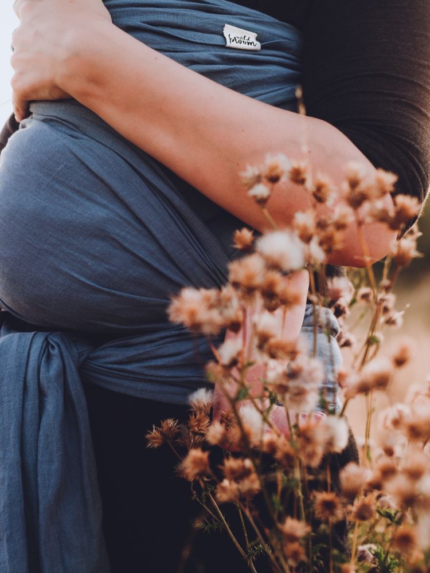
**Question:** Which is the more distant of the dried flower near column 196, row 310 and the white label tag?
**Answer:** white label tag

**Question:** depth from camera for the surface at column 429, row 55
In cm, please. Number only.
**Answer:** 51.4

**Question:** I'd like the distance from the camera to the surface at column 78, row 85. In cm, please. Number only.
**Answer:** 53.5

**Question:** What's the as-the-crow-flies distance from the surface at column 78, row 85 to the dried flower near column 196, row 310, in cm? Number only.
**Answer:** 24.3

